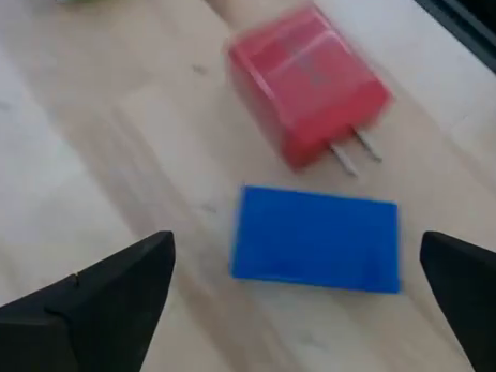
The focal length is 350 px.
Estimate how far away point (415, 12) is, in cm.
17.1
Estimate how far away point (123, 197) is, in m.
0.136
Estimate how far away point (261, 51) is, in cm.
12.9
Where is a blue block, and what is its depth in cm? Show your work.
Position in the image: (316, 238)
Edges: (237, 231), (397, 247)
Size in pixels = √((397 − 237)² + (247 − 231)²) = 161 px
True size ≈ 5.6 cm
Distance from the camera = focal length × true size ÷ size in pixels = 350 × 5.6 ÷ 161 = 12.2 cm
